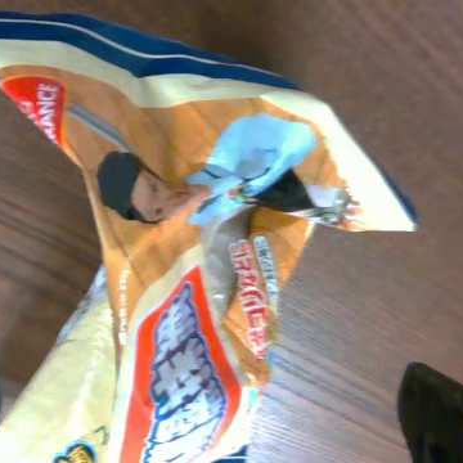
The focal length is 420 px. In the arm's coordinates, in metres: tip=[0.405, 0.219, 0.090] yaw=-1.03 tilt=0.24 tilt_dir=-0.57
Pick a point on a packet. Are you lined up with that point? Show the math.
Packet: at (221, 161)
Going straight down, the gripper lands at: (192, 372)
Offset right in the image ≈ 0.010 m
Offset up in the image ≈ 0.046 m
Image right, in the arm's axes = (cos(yaw), sin(yaw)) = (cos(-1.03), sin(-1.03)) = (0.515, -0.857)
Image up, in the arm's axes = (-sin(yaw), cos(yaw)) = (0.857, 0.515)
Move = offset right × image right + offset up × image up = 0.010 × (0.515, -0.857) + 0.046 × (0.857, 0.515) = (0.045, 0.015) m
Target = tip + move = (0.405, 0.219) + (0.045, 0.015) = (0.450, 0.234) m
Distance to move = √(0.045² + 0.015²) = 0.047 m
Lined up (within 0.02 m)? 0.047 ≥ 0.02, so no
